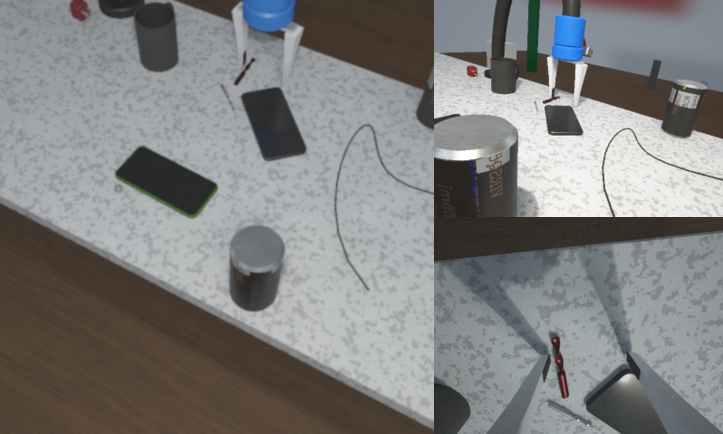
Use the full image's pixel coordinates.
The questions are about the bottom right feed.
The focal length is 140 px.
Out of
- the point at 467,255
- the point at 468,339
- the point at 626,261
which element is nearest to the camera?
the point at 626,261

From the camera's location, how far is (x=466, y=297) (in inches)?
5.00

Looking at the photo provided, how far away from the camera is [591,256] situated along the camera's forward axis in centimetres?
11.7

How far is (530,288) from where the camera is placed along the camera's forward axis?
0.410 ft

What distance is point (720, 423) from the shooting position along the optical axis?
0.180 meters

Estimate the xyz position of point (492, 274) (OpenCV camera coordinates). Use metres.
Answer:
(-0.075, -0.044, 0.121)

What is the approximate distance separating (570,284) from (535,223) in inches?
26.88

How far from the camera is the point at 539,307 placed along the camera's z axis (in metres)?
0.131

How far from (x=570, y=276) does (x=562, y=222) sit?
0.661 m

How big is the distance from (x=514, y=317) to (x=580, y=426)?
0.522 ft

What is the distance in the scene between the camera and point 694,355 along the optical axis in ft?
0.485

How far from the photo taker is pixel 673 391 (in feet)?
0.297

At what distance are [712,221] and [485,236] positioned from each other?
1.036 meters

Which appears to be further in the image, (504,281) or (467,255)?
(467,255)

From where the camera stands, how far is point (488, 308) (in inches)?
5.14

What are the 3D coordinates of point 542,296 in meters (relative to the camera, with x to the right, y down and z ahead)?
(-0.033, -0.026, 0.127)

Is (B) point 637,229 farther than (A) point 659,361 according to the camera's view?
Yes

